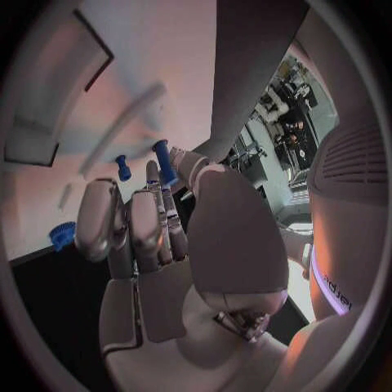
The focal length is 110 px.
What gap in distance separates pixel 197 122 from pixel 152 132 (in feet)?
0.230

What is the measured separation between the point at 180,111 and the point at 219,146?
0.827 ft

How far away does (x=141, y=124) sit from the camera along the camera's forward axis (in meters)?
0.084

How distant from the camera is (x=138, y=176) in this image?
0.549 ft

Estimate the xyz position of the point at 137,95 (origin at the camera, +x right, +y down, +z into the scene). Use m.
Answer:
(-0.040, -0.058, 0.061)

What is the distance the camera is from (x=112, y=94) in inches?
1.85

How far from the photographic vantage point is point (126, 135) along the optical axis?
0.270 feet

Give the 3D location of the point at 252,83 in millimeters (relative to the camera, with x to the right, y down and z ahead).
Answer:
(89, -136, 118)

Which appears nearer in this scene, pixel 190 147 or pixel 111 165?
pixel 111 165

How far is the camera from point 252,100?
0.168 m

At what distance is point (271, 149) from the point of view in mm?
2338

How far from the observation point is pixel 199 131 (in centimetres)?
17.0

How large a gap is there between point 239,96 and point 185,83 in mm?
109

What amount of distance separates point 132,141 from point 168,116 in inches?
1.59

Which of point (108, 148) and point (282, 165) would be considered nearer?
point (108, 148)

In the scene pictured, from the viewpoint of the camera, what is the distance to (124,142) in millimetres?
87

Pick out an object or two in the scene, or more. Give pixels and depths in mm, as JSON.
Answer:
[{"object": "blue peg", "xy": [164, 162], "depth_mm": 122}]

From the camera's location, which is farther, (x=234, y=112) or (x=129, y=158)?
(x=234, y=112)
